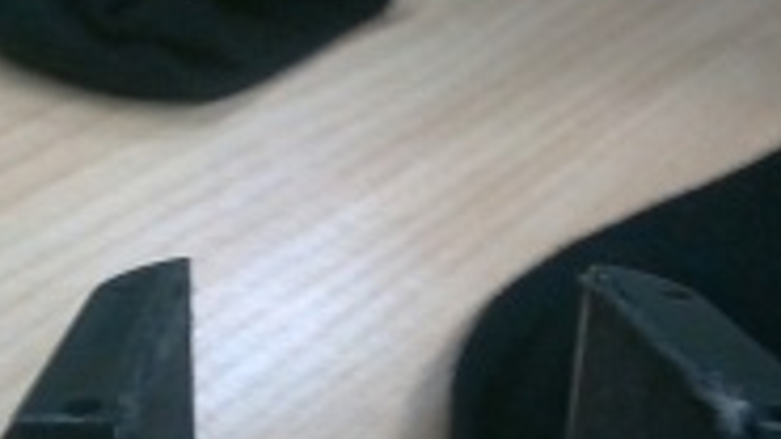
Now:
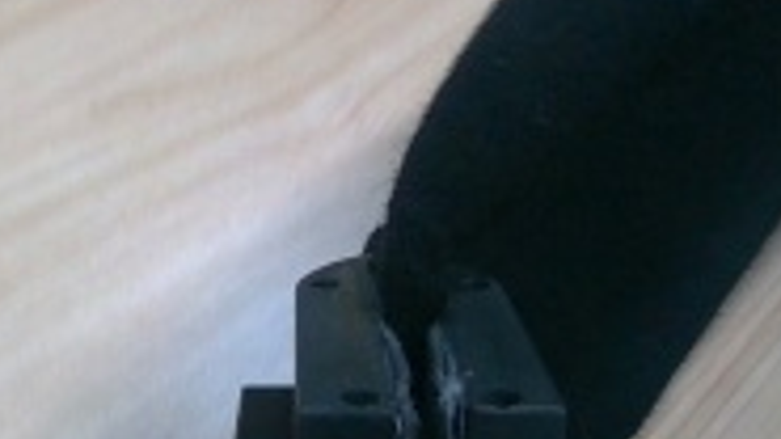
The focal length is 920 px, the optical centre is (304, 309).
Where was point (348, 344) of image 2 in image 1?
on the gripper
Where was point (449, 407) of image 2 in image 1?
on the gripper
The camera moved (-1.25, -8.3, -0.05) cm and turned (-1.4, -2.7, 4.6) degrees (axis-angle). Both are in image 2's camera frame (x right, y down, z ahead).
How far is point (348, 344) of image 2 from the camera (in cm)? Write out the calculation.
Match in image 1: it moves with the camera, so can't triangulate
Depth: about 9.4 cm
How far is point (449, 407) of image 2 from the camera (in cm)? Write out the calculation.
Match in image 1: it moves with the camera, so can't triangulate
Depth: about 8.3 cm
